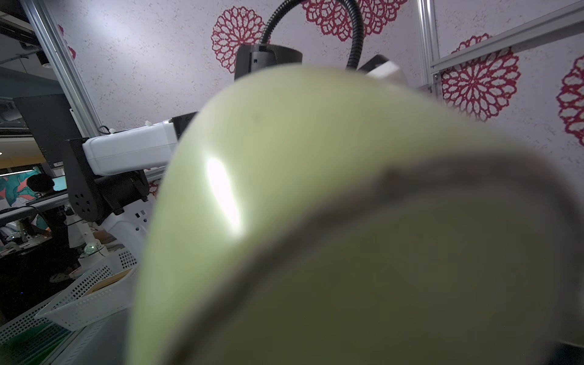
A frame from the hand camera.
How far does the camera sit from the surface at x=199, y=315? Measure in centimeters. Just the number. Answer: 7.2
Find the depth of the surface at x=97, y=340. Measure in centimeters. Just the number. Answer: 39.0
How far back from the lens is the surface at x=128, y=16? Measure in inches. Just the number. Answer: 22.0
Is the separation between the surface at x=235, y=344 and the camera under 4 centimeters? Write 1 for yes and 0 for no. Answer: 0
